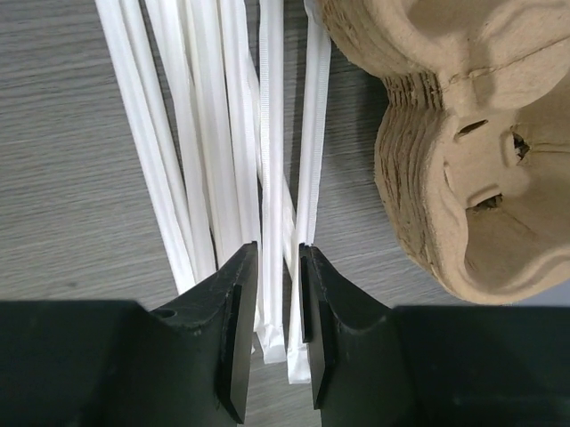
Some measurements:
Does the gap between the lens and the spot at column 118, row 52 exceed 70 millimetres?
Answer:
Yes
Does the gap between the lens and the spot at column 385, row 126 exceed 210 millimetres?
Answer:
No
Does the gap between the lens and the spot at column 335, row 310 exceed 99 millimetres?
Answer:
No
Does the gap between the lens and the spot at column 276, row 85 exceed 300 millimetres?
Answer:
No
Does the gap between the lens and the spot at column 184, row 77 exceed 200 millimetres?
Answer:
No
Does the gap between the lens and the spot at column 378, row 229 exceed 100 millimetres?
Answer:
Yes
